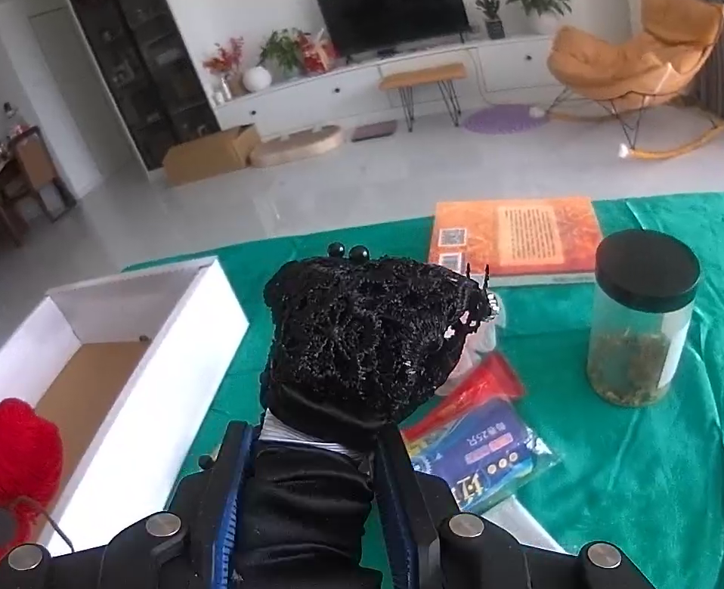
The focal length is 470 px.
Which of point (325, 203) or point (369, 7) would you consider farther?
point (369, 7)

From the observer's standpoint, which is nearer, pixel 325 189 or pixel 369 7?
pixel 325 189

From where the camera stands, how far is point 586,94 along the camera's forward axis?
1.637 metres

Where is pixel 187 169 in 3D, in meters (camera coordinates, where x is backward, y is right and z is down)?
(-2.920, -1.157, -0.856)

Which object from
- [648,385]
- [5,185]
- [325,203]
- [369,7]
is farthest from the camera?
[5,185]

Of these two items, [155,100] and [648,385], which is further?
[155,100]

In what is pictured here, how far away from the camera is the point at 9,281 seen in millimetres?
2752

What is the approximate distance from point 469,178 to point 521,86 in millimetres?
1028

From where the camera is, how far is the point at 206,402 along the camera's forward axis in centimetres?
44.8

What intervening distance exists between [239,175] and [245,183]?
19.6cm

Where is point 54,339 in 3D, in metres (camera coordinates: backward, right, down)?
(-0.571, -0.444, 0.062)

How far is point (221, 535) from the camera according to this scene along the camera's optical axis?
0.070 metres

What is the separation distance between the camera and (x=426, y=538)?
7.3 cm

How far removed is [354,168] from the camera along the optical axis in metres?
2.326

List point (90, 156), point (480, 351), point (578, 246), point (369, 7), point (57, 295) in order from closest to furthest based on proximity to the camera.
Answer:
point (480, 351)
point (578, 246)
point (57, 295)
point (369, 7)
point (90, 156)

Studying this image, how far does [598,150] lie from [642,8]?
905mm

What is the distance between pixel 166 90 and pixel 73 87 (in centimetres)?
164.9

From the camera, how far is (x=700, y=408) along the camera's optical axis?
0.966ft

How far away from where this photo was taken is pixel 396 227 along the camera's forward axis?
0.636 metres

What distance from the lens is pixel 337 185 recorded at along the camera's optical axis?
2226mm

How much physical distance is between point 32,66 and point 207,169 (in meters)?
2.491

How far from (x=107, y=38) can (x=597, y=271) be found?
12.055ft

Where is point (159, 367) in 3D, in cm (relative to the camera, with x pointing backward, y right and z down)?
(-37.9, -17.8, 6.4)
